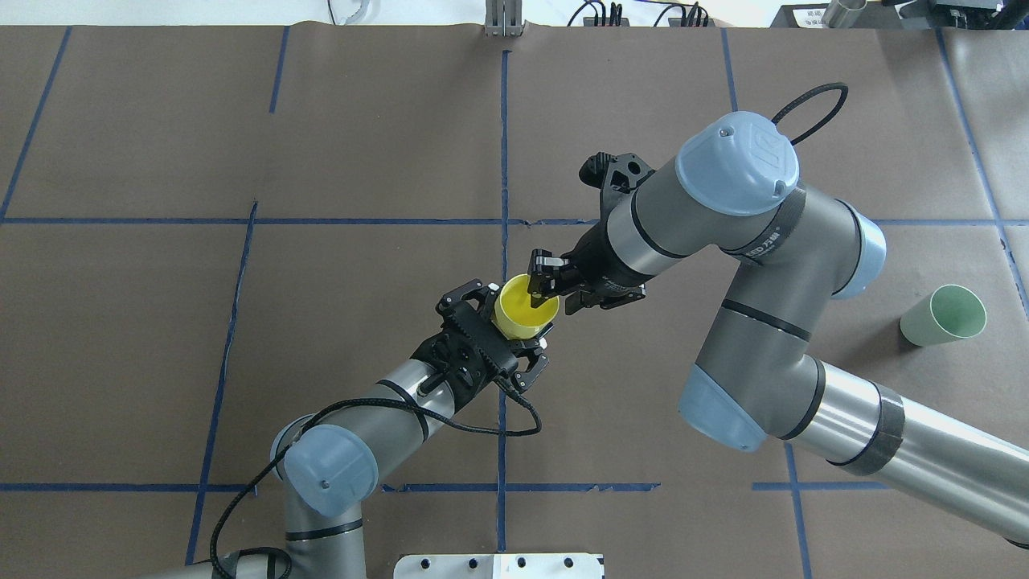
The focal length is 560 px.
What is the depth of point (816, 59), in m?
1.022
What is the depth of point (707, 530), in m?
0.739
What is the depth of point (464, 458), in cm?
76.7
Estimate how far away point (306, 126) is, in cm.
95.8
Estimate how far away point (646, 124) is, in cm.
97.0
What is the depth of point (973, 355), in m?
0.827
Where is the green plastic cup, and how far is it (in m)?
(950, 312), 0.811 m
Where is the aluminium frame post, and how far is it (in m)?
(503, 18), 0.992 m
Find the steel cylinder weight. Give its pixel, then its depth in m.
(838, 14), 1.076 m
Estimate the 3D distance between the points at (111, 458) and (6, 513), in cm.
13.7
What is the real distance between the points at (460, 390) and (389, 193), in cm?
46.4
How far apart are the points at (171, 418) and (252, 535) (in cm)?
20.3
